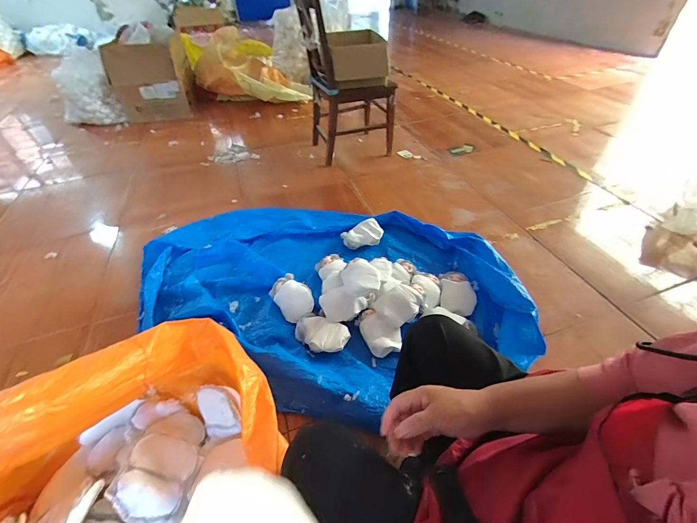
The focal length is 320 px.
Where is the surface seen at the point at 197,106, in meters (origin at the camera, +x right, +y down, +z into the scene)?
(-1.131, -1.163, 2.376)

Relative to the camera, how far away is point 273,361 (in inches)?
35.74

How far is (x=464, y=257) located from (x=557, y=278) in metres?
0.367

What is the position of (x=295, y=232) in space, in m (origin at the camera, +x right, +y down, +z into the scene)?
(-0.236, -0.128, 1.406)

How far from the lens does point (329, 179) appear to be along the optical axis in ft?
5.771

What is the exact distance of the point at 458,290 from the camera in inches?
45.14

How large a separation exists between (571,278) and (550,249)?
165 mm

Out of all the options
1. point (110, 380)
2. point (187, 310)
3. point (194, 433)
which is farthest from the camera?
point (187, 310)

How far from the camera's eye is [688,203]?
1258mm

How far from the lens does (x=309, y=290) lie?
1.111m

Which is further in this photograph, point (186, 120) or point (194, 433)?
point (186, 120)

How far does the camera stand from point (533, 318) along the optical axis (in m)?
0.915

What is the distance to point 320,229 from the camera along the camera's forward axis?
4.713 feet

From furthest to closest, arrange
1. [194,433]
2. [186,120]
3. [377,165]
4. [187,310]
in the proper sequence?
[186,120]
[377,165]
[187,310]
[194,433]

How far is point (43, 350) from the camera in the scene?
105.1 centimetres

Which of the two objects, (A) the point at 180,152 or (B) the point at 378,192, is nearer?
(B) the point at 378,192

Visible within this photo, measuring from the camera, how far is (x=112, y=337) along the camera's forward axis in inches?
43.88

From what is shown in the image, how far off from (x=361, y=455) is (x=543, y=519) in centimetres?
21.9

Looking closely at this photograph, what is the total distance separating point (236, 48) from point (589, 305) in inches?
106.54

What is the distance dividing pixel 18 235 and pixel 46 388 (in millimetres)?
1280

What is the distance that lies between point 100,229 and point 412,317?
1.475 meters

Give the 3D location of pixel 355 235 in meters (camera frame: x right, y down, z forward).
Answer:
(0.030, -0.111, 1.341)

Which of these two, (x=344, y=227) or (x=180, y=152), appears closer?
(x=344, y=227)
